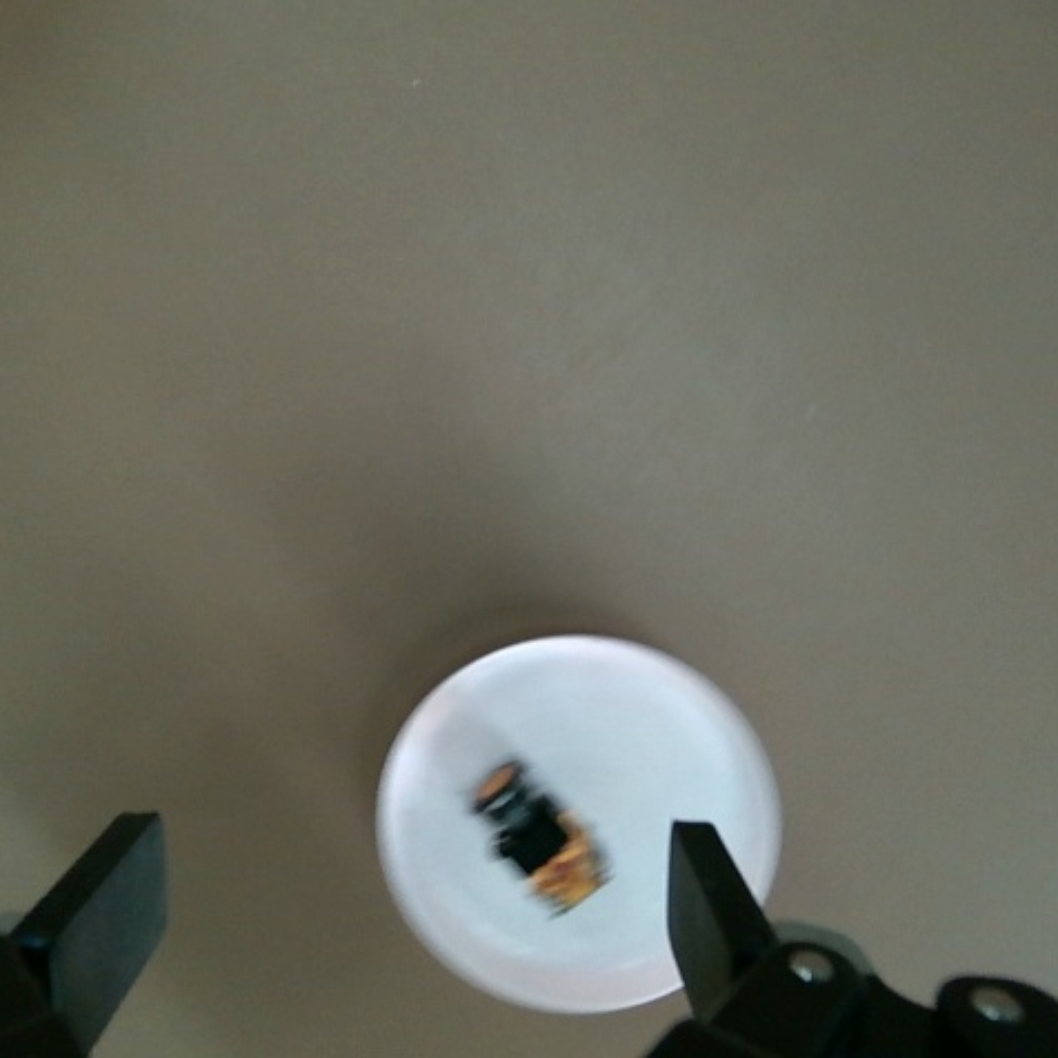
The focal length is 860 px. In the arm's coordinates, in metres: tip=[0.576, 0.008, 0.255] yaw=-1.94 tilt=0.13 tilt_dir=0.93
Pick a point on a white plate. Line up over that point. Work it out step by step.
White plate: pixel (636, 745)
Where the gripper would land: (518, 609)
Error right in the image ≈ 0.056 m
Error up in the image ≈ -0.063 m
Image right, in the arm's axes = (cos(yaw), sin(yaw)) = (cos(-1.94), sin(-1.94)) = (-0.361, -0.933)
Image up, in the arm's axes = (-sin(yaw), cos(yaw)) = (0.933, -0.361)
Move = error right × image right + error up × image up = 0.056 × (-0.361, -0.933) + (-0.063) × (0.933, -0.361) = (-0.079, -0.030) m
New position = tip + move = (0.576, 0.008) + (-0.079, -0.030) = (0.497, -0.022) m
Length of the move = √((-0.079)² + (-0.030)²) = 0.085 m
Already lined up (within 0.02 m)? 0.085 ≥ 0.02, so no
